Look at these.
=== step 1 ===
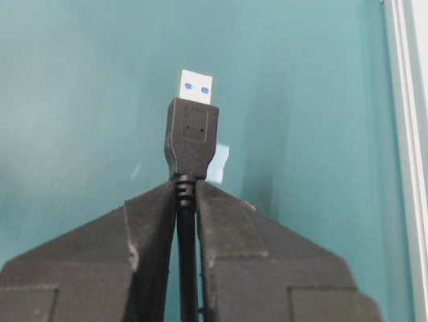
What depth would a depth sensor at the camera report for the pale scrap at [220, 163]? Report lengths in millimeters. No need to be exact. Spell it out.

two hundred nine millimetres

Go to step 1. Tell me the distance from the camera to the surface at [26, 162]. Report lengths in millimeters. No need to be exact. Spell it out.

two hundred two millimetres

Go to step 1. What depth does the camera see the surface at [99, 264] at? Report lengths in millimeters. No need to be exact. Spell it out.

seventy-seven millimetres

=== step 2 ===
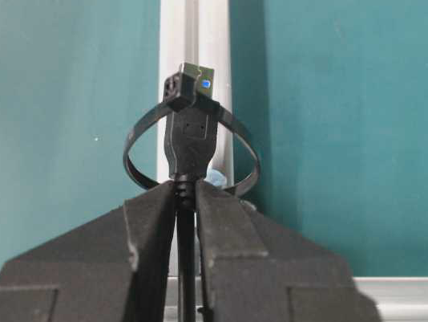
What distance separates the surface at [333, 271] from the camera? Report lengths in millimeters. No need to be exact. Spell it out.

seventy-seven millimetres

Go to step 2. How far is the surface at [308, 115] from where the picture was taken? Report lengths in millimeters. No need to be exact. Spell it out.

two hundred forty-one millimetres

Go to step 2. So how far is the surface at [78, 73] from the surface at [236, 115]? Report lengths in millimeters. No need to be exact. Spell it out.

seventy-six millimetres

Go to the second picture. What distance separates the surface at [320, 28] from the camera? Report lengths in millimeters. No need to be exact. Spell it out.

two hundred fifty-nine millimetres

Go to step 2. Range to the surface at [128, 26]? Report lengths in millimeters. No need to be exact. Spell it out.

two hundred fifty-three millimetres

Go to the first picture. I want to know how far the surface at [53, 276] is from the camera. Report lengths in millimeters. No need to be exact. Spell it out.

seventy-four millimetres

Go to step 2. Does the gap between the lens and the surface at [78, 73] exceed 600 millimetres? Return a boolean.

false

